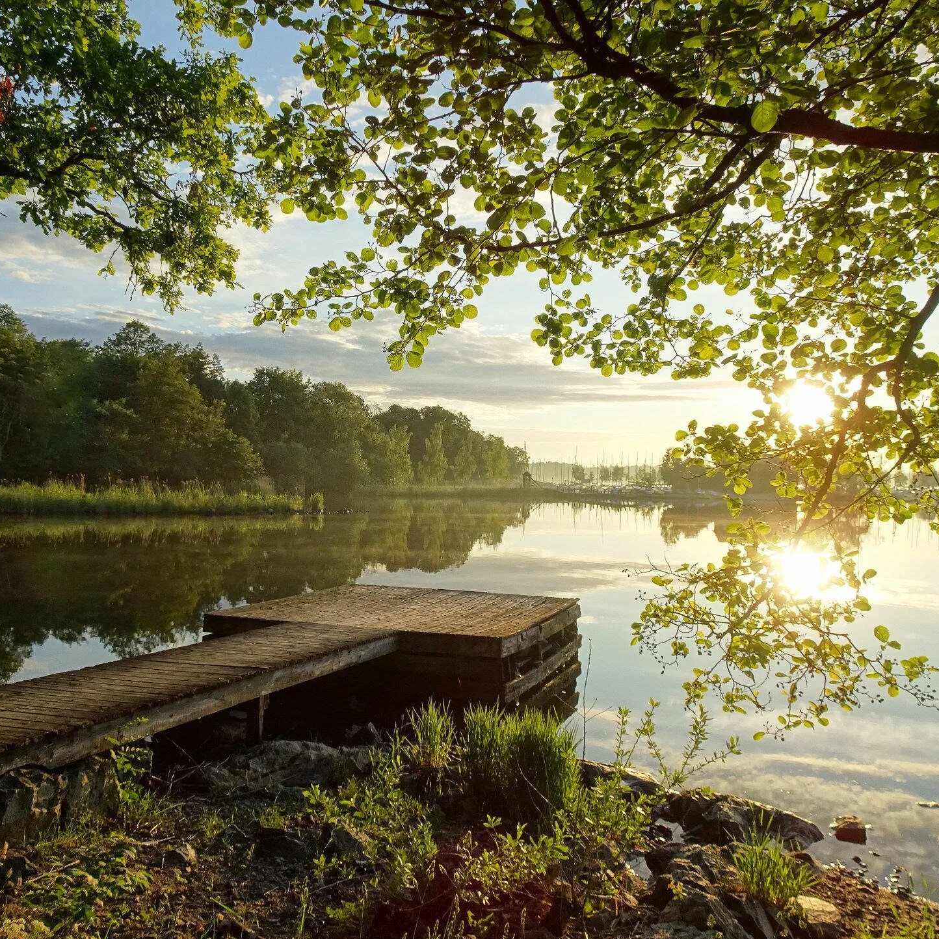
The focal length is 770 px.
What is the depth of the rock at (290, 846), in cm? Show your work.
Edges: (255, 839), (318, 848)
Real size ≈ 35.7 cm
Size in pixels = sqrt((318 - 255)^2 + (848 - 839)^2) = 64 px
Distance from the camera = focal length * real size / size in pixels = 770 * 35.7 / 64 = 429.5 cm
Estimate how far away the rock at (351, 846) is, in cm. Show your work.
Edges: (328, 838), (373, 850)
Real size ≈ 25.6 cm
Size in pixels = sqrt((373 - 328)^2 + (850 - 838)^2) = 47 px
Distance from the camera = focal length * real size / size in pixels = 770 * 25.6 / 47 = 419.4 cm
